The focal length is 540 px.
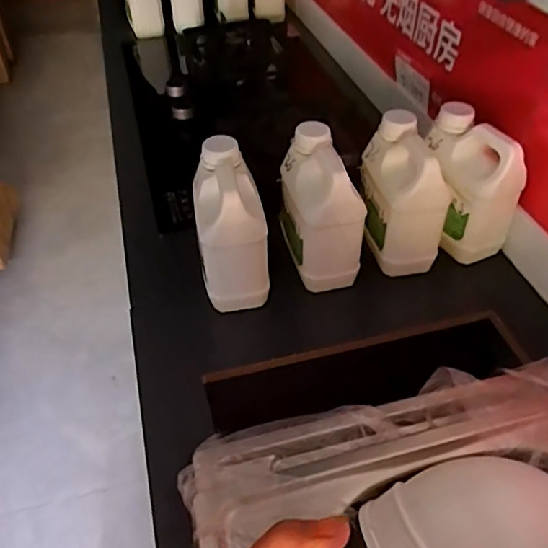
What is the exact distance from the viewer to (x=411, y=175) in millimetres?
624

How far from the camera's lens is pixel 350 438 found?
0.56m

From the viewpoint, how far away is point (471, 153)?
0.67m

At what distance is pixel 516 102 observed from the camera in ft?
2.21

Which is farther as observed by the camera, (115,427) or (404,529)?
(115,427)

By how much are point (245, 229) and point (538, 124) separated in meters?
0.37

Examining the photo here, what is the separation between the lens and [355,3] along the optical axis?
1.21m

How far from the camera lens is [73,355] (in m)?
1.86

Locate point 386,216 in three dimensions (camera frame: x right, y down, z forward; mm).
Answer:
(139, -71, 675)

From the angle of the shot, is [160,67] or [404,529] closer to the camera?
[404,529]

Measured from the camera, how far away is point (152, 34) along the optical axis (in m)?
1.36

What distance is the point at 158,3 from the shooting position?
4.369 ft

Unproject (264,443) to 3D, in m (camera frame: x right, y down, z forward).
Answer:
(-0.010, 0.173, 0.558)

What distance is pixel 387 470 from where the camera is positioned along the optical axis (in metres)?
0.53

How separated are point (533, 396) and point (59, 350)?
1710 mm

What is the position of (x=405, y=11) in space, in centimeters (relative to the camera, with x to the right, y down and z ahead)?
(20.9, -41.7, 86.2)

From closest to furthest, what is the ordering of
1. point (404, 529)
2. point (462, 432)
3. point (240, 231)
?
point (404, 529) < point (462, 432) < point (240, 231)

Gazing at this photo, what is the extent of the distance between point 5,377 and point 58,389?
0.835 ft

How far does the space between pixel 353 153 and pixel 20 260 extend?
6.370 feet

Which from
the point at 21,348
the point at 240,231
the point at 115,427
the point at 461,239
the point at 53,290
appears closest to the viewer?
the point at 240,231

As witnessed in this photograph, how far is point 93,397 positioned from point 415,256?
1.31m

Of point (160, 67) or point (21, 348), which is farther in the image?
point (21, 348)

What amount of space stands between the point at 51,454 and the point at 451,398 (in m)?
1.38
